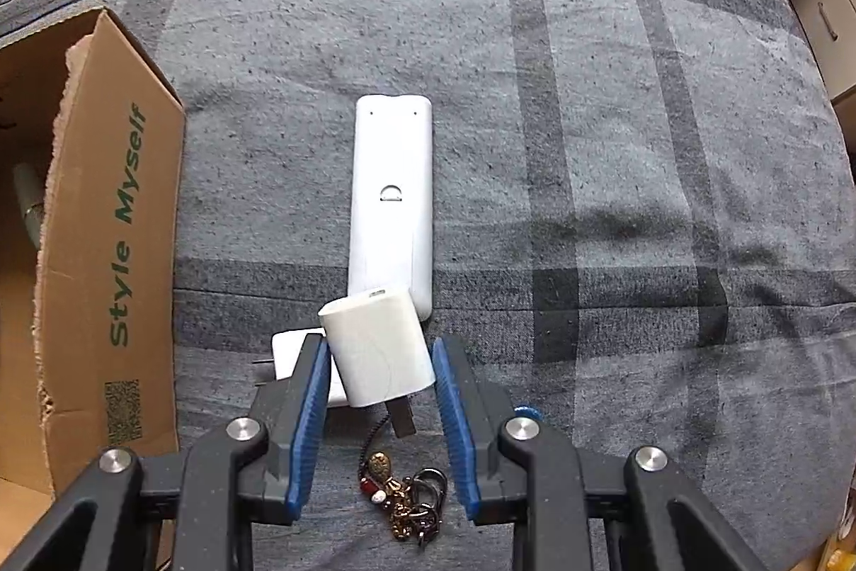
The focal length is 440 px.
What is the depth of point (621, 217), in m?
0.238
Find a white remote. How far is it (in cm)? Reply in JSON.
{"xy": [392, 162], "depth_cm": 24.3}
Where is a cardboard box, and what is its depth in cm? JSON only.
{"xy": [109, 133], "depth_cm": 17.9}
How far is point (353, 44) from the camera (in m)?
0.274
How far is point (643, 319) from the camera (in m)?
0.225
